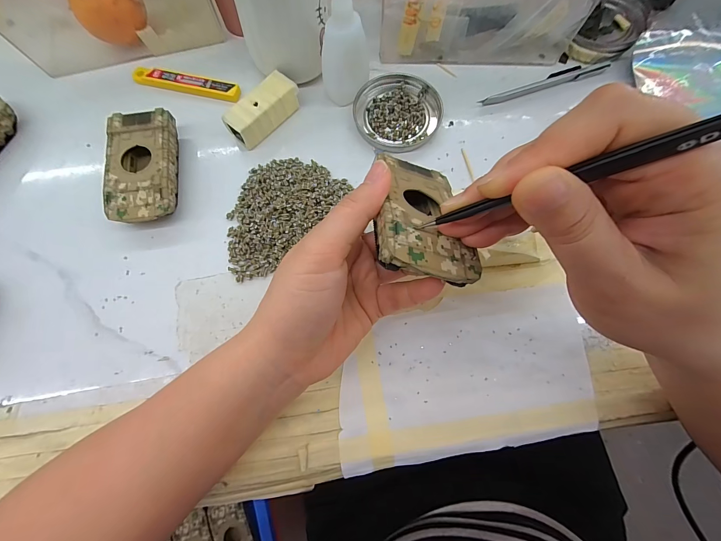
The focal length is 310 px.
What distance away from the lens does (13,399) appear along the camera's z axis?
0.752ft

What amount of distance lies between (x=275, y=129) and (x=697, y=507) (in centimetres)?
59.2

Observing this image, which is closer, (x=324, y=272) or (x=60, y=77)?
(x=324, y=272)

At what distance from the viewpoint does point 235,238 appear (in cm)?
25.5

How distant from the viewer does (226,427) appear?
0.157 meters

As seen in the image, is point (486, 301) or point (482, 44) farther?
point (482, 44)

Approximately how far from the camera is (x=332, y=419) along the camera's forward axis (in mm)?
220

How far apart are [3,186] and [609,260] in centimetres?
45.0

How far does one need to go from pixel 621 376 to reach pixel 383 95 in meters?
0.304

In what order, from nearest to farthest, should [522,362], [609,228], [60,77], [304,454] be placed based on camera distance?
1. [609,228]
2. [304,454]
3. [522,362]
4. [60,77]

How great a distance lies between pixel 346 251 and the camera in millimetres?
151

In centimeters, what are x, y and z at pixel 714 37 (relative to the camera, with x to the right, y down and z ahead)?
(31.2, -20.5, 27.4)

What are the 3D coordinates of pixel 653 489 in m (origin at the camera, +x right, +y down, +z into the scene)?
(0.347, 0.259, 0.367)

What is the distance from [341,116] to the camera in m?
0.290

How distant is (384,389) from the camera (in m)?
0.225

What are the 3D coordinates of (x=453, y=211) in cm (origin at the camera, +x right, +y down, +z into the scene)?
(4.1, -2.5, 13.5)

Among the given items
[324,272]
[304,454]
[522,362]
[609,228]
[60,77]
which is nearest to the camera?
[609,228]

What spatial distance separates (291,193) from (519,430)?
0.252 m

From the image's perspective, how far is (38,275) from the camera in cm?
25.1

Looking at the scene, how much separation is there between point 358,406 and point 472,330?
0.102m

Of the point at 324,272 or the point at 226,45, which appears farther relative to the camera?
the point at 226,45

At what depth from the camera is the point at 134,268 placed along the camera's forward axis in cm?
25.3

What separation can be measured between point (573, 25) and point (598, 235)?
0.925 feet
